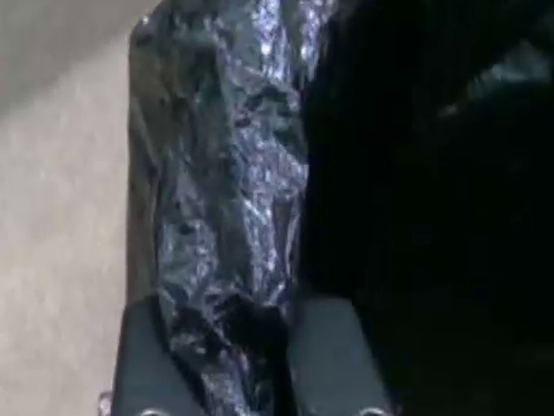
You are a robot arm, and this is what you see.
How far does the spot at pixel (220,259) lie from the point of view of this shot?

About 10.7 centimeters.

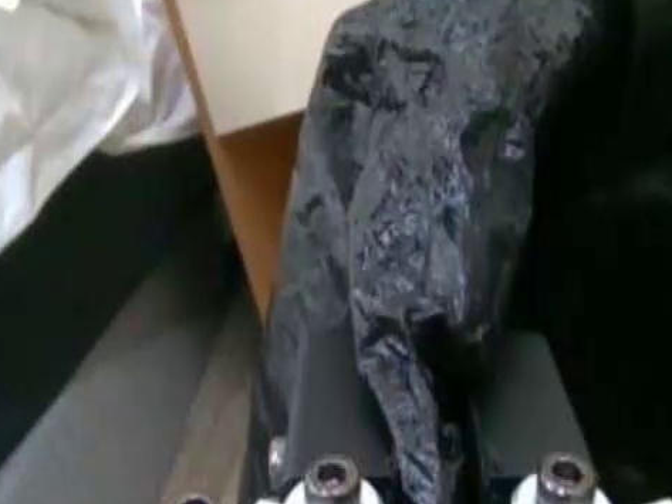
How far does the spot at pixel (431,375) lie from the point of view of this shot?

About 10.6 centimeters.

